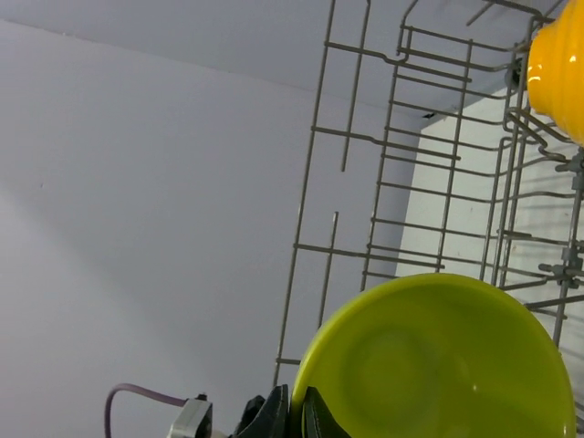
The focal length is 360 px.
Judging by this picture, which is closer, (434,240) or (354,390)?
(354,390)

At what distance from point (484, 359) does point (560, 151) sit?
265 millimetres

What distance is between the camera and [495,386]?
13.9 cm

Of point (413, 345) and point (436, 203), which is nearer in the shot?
point (413, 345)

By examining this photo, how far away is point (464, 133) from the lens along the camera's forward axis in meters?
0.474

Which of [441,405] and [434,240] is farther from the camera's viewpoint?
[434,240]

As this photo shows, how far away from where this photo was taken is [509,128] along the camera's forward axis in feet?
1.278

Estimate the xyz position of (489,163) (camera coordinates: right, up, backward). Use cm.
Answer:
(22.2, 7.1, -41.6)

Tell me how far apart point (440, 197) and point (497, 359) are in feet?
1.333

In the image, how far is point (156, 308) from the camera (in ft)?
1.817

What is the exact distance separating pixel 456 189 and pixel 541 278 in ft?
0.606

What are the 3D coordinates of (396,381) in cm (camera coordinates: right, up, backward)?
(4.1, -6.6, -15.1)

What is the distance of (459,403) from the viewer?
14.5 centimetres

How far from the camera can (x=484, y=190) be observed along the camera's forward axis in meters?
0.420

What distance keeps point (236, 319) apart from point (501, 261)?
1.285ft

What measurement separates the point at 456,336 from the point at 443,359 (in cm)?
1.3

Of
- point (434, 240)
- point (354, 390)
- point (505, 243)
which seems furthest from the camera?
point (434, 240)

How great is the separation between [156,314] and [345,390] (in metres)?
0.481

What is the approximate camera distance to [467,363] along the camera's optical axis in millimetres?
147

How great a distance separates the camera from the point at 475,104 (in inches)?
18.11

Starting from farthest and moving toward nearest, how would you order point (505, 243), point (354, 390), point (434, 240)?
point (434, 240) → point (505, 243) → point (354, 390)

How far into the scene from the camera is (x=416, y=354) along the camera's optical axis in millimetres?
152

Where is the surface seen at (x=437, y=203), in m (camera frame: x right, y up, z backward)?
(0.200, 0.030, -0.517)
